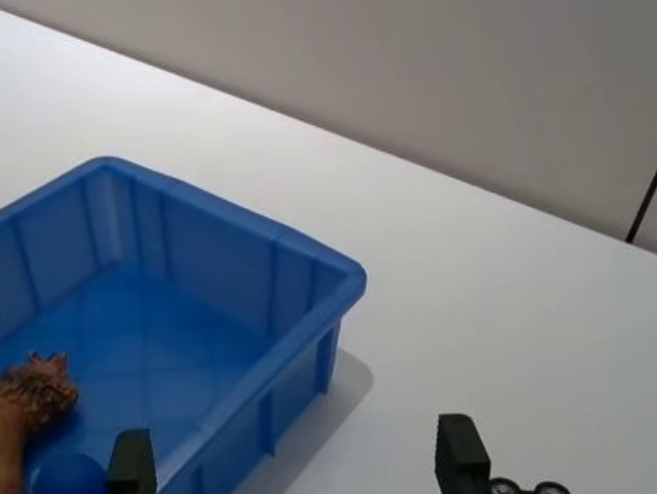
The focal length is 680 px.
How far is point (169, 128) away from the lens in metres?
0.555

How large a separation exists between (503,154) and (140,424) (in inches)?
12.75

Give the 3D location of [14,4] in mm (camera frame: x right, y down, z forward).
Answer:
(-350, -271, 734)

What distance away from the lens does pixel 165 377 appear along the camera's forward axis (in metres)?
0.344

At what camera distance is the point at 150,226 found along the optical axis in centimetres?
38.1

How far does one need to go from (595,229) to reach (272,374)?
1.026 ft

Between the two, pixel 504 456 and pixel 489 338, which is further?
pixel 489 338

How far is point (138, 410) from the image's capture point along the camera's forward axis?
0.326m

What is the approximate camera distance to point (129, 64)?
0.643m

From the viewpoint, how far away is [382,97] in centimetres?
53.9

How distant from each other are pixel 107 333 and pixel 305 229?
0.505 feet

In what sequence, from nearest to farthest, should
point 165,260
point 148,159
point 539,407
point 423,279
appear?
point 539,407
point 165,260
point 423,279
point 148,159

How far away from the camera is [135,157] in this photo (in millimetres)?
519

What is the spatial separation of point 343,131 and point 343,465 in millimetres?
326

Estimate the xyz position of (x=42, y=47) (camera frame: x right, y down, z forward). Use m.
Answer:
(-0.284, -0.198, 0.655)

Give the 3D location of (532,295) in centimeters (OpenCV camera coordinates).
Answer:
(12.4, 3.0, 42.4)

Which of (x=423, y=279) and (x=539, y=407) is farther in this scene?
(x=423, y=279)

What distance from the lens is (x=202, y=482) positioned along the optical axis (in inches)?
10.12

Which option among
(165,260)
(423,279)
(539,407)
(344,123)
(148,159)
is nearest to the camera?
(539,407)

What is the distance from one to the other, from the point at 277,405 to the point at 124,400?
85mm

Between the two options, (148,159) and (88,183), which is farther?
(148,159)

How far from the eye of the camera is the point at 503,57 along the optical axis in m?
0.472

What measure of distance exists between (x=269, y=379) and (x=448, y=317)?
165 mm
